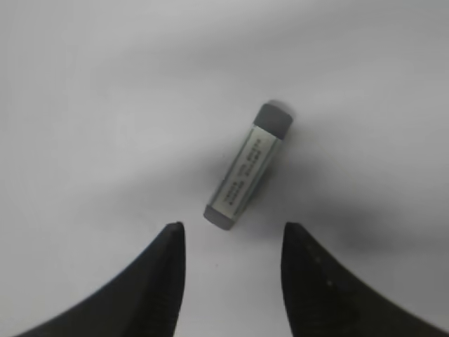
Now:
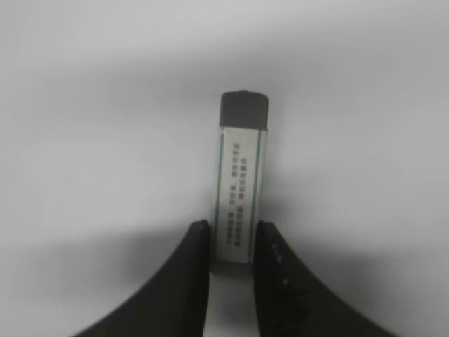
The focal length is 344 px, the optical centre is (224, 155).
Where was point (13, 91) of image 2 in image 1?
[41, 26]
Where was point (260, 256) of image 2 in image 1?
on the gripper
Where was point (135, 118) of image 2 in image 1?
[135, 28]
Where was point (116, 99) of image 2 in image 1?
[118, 15]
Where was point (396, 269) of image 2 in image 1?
[371, 118]
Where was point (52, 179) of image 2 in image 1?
[83, 92]
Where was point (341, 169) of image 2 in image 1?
[312, 38]
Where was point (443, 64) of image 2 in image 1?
out of view
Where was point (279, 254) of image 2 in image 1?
on the gripper
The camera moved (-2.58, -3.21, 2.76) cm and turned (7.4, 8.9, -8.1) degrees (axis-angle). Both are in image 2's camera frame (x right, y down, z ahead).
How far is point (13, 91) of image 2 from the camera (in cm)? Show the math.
Match in image 1: (41, 26)
Lens distortion: small
Without the rotation = (41, 26) rotated by (-7.4, -8.9, 8.1) degrees = (-5, 36)
Disparity in y = 36 - 91 = -55 px
Pixels from centre = 36 - 155 = -119 px
Depth = (focal length * move down - pixels from centre * move ahead) / disparity = (344 * (-3.21) - (-119) * 2.76) / (-55) = (-1104.24 - (-328.44)) / (-55) = -775.8 / (-55) = 14.1 cm
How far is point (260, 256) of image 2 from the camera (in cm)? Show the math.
Match in image 1: it moves with the camera, so can't triangulate
Depth by eye: about 10.1 cm
